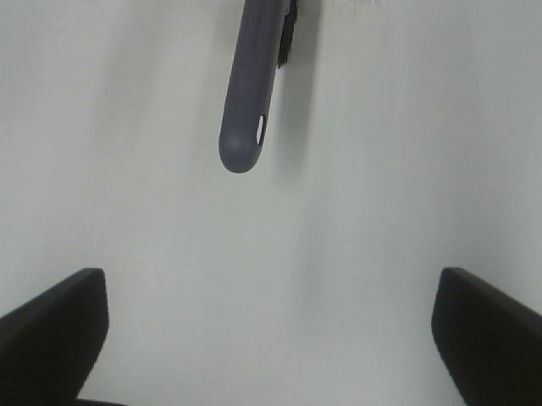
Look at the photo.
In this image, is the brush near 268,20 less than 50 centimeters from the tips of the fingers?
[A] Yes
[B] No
A
